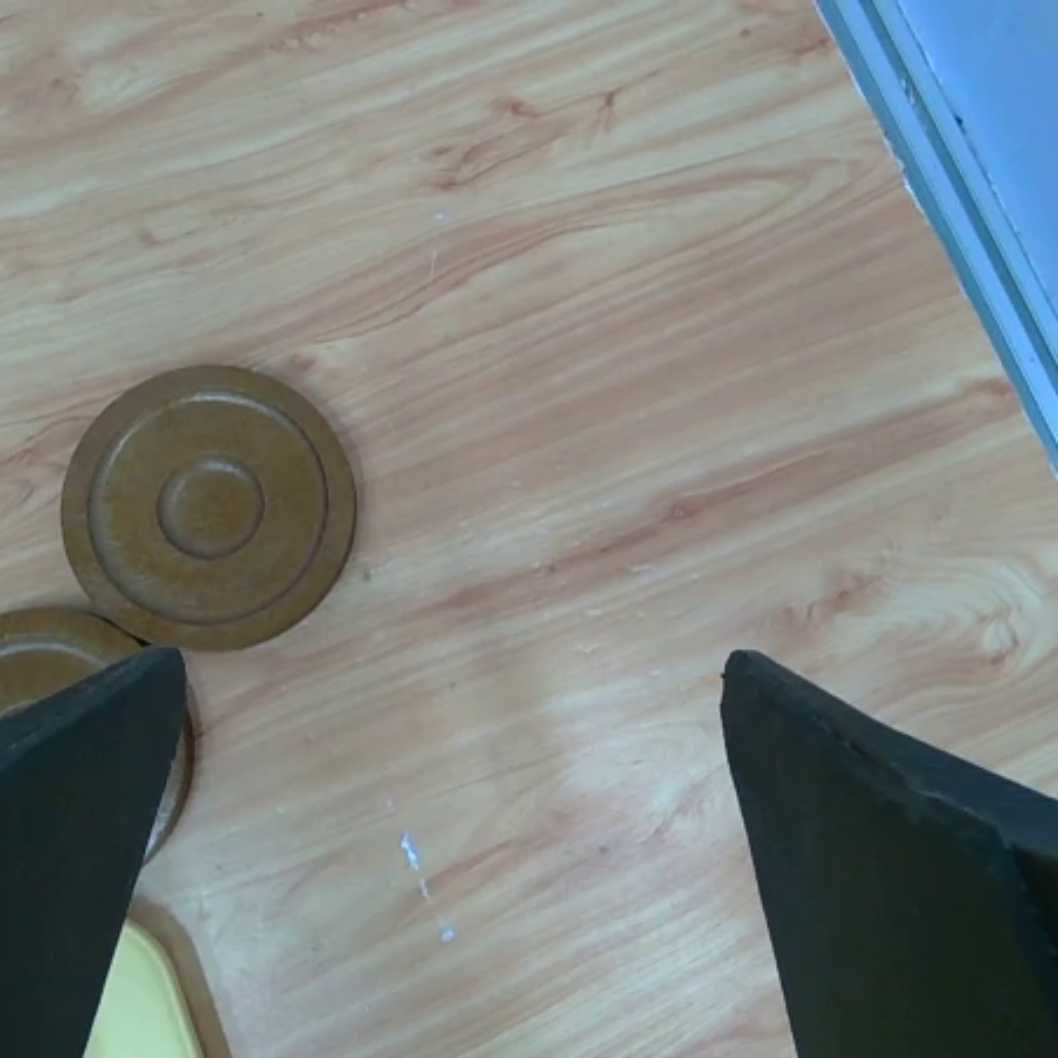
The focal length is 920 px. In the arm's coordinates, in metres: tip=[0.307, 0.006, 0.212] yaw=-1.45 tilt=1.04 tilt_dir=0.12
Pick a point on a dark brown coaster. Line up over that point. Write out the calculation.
Dark brown coaster: pixel (209, 479)
Going straight down, the gripper lands at: (465, 702)
Offset right in the picture: about -0.097 m
Offset up in the picture: about 0.082 m
Picture right, in the arm's axes = (cos(yaw), sin(yaw)) = (cos(-1.45), sin(-1.45)) = (0.121, -0.993)
Picture up, in the arm's axes = (-sin(yaw), cos(yaw)) = (0.993, 0.121)
Move = offset right * picture right + offset up * picture up = -0.097 * (0.121, -0.993) + 0.082 * (0.993, 0.121) = (0.070, 0.106) m
Goal = tip + move = (0.307, 0.006) + (0.070, 0.106) = (0.377, 0.112) m
Distance to move = sqrt(0.070^2 + 0.106^2) = 0.127 m
Lined up before the move (within 0.02 m)? 0.127 >= 0.02, so no
